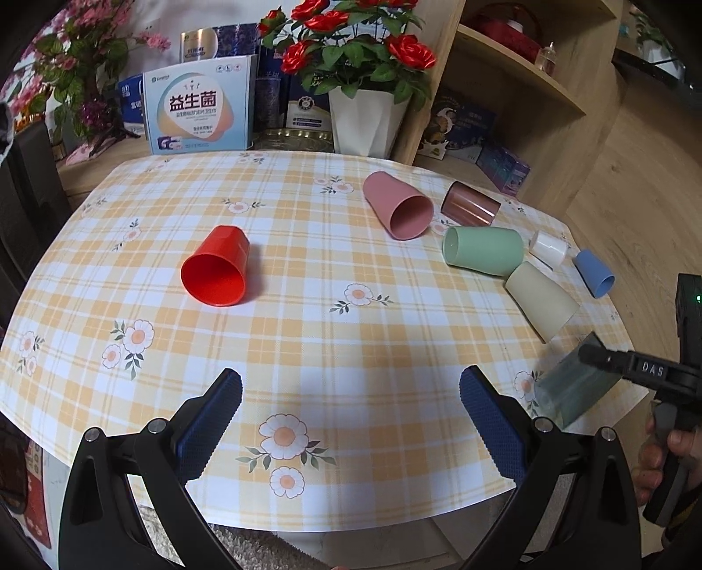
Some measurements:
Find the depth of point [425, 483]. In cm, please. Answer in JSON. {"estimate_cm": 18.1}
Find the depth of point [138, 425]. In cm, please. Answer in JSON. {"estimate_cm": 15.9}
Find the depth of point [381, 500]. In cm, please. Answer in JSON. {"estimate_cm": 16.8}
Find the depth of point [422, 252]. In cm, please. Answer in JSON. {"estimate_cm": 36.8}
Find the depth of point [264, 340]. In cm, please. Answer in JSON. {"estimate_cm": 24.2}
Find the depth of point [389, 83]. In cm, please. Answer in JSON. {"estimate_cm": 36.8}
